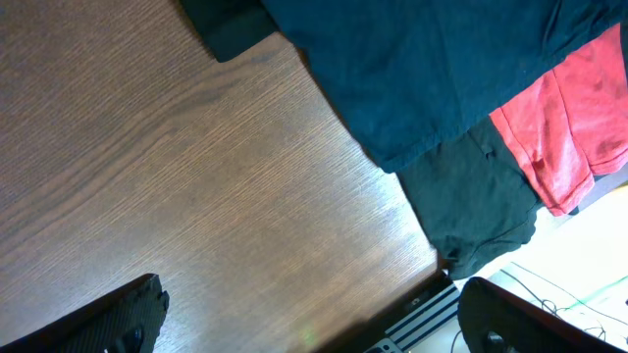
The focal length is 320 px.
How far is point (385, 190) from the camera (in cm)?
32.6
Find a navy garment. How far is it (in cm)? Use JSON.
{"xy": [422, 63], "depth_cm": 25.9}
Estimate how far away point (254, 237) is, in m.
0.311
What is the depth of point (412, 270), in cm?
37.9
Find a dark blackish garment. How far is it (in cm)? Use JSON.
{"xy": [476, 204], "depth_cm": 34.2}
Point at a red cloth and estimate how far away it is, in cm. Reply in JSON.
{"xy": [561, 123], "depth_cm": 31.5}
